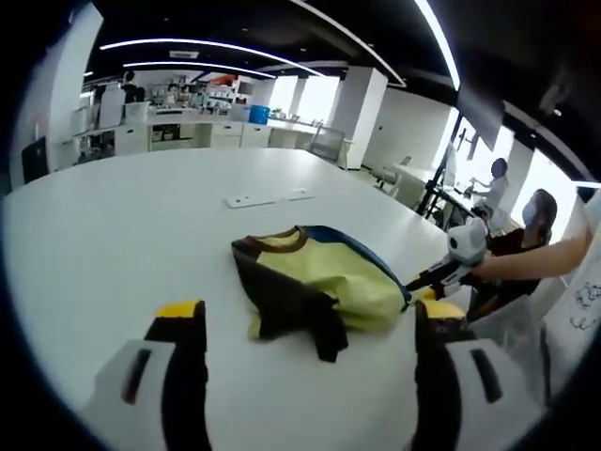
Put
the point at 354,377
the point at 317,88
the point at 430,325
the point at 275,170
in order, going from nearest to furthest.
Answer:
the point at 430,325 → the point at 354,377 → the point at 275,170 → the point at 317,88

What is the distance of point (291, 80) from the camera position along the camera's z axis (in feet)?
19.22

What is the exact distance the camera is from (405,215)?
0.75 metres

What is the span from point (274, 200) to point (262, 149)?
634 mm

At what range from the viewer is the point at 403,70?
325.7 cm

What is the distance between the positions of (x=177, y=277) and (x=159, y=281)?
3.4 cm

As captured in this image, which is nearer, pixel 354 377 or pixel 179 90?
pixel 354 377

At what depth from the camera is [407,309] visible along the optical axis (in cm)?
31.9

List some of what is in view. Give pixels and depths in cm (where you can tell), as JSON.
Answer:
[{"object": "yellow garment", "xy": [324, 282], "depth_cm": 26.5}, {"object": "flat white strip", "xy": [268, 198], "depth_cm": 55.9}, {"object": "white table", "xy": [113, 225]}]

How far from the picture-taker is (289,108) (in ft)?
20.27

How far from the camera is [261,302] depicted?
239mm

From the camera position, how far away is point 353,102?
4003mm

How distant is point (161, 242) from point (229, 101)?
6.44 m

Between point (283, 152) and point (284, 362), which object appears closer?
point (284, 362)

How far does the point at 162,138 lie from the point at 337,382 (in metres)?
5.07

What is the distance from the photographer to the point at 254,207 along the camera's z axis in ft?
1.65

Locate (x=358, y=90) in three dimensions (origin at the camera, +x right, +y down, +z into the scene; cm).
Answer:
(116.8, -305.1, 383.6)

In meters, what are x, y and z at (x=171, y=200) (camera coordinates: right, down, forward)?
(-0.352, -0.051, 0.418)
